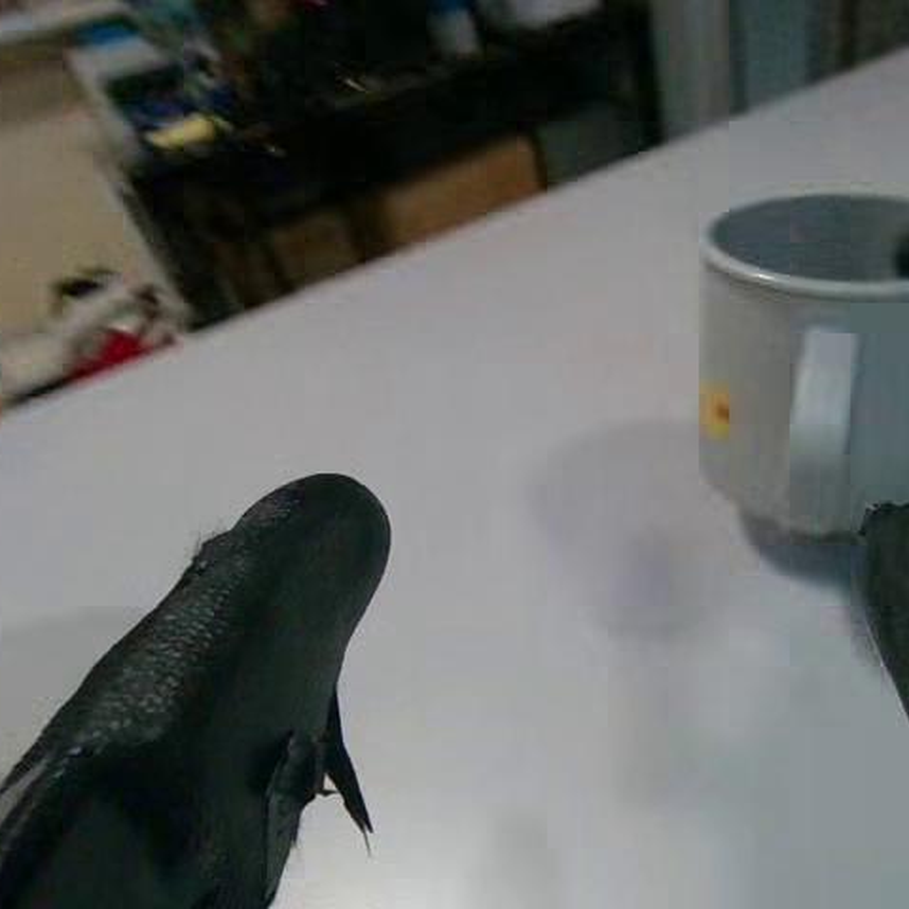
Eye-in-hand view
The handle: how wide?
Approximately 1.4cm
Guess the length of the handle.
Approximately 5.5cm
